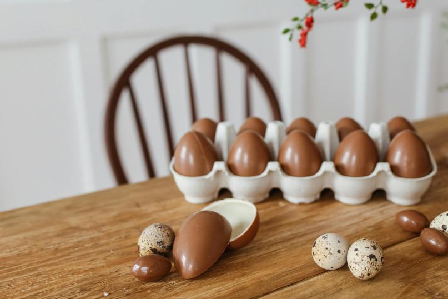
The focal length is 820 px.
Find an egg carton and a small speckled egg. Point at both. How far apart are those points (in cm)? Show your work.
Egg carton: at (302, 183), depth ≈ 75.0 cm
Small speckled egg: at (365, 258), depth ≈ 62.8 cm
Gap in the image plane ≈ 6.7 cm
Depth gap = 75.0 - 62.8 = 12.2 cm
Distance = √(gap in the image plane² + depth gap²) = √(6.7² + 12.2²) = 13.9 cm
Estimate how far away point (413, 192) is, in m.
0.75
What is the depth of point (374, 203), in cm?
76.3
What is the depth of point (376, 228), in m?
0.71
